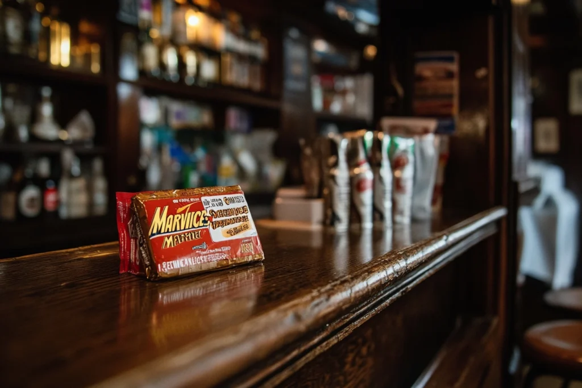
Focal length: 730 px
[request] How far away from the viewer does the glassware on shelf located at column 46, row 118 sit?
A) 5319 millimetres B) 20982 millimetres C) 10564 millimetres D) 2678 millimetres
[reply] D)
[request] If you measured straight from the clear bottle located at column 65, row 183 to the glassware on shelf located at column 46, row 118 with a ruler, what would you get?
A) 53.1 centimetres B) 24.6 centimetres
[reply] B)
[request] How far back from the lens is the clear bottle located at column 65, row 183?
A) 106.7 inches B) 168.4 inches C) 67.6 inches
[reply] A)
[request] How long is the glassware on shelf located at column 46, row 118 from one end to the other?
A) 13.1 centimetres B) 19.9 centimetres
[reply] B)
